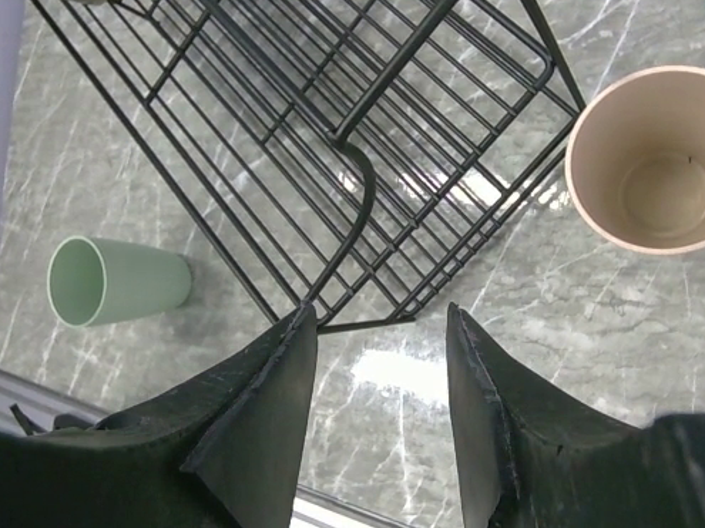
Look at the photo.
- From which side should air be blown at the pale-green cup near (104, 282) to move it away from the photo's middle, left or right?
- right
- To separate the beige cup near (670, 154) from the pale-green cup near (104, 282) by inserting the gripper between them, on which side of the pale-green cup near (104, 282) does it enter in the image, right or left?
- right
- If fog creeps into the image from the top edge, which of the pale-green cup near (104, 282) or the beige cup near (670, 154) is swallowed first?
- the beige cup
